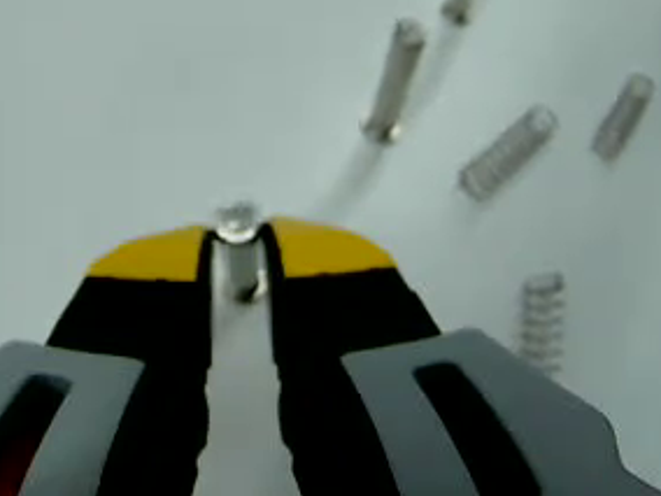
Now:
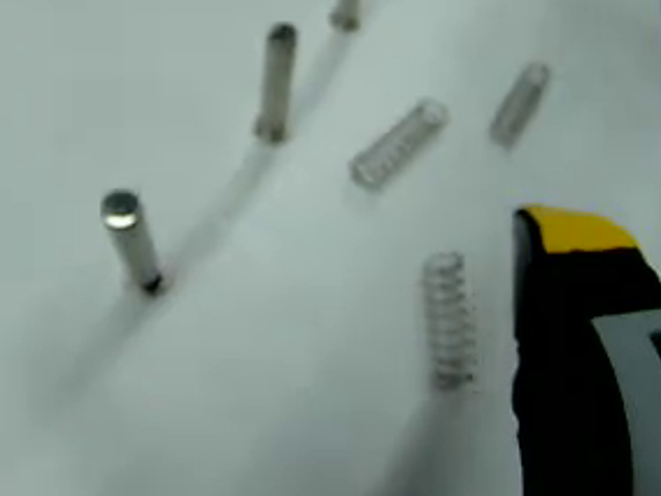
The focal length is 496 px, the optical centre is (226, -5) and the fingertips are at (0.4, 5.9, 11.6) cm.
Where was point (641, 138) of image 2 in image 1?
out of view
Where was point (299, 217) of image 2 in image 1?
[408, 223]
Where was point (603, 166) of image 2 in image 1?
out of view
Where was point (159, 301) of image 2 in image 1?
[253, 309]
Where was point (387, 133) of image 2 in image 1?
[497, 141]
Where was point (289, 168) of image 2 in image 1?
[398, 170]
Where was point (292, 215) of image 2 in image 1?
[401, 220]
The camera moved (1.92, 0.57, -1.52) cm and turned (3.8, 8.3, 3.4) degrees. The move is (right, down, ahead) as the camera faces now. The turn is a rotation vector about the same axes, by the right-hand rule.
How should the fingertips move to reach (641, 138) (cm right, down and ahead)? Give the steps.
In image 1: out of view, so can't triangulate
Estimated depth: about 18.9 cm
Right of the camera: about 22.3 cm
Down from the camera: about 7.7 cm
Offset = (right, down, depth) - fingertips = (22.3, 7.7, 18.9) - (0.4, 5.9, 11.6) = (21.9, 1.8, 7.3) cm
Between the fingers? no
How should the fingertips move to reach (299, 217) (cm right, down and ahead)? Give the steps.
In image 1: (408, 223)
Lens distortion: too large to triangulate
Estimated depth: about 17.7 cm
Right of the camera: about 2.8 cm
Down from the camera: about 8.6 cm
Offset = (right, down, depth) - fingertips = (2.8, 8.6, 17.7) - (0.4, 5.9, 11.6) = (2.4, 2.7, 6.1) cm
Between the fingers? no
